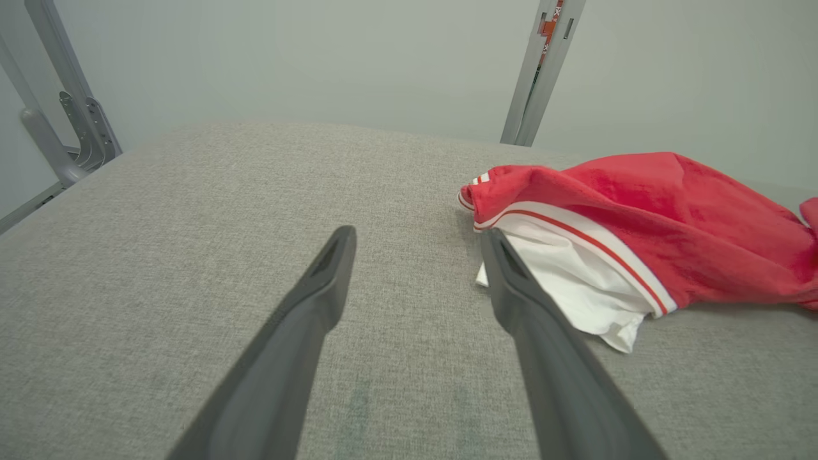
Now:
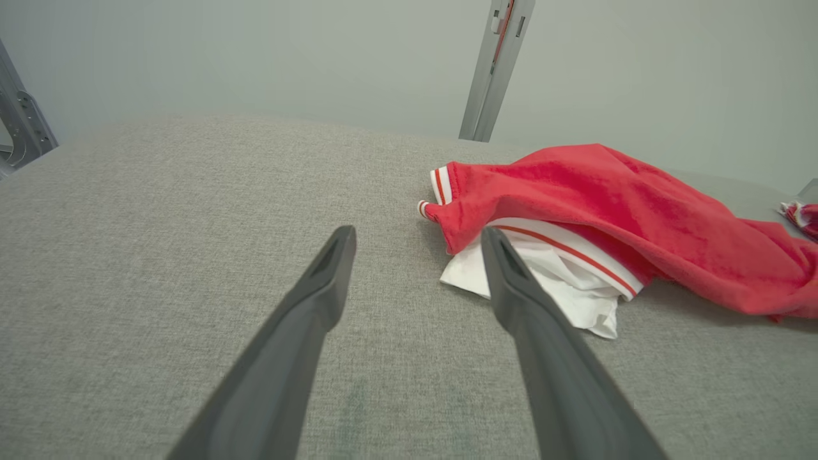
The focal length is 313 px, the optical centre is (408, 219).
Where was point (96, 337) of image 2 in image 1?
[177, 335]
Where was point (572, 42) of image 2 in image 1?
[624, 44]
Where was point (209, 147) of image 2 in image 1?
[269, 153]
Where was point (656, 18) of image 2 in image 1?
[715, 17]
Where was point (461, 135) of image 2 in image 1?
[503, 140]
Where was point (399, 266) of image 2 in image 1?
[461, 275]
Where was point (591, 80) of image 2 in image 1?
[643, 82]
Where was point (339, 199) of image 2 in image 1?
[396, 205]
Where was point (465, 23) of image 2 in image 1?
[511, 27]
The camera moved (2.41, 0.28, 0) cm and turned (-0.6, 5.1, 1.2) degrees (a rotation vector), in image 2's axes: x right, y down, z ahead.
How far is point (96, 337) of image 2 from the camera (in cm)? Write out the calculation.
In image 1: (177, 335)
Lens distortion: too large to triangulate
Depth by eye ≈ 15.3 cm
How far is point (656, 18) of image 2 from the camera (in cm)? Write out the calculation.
In image 1: (715, 17)
Lens distortion: too large to triangulate
Depth by eye ≈ 57.9 cm
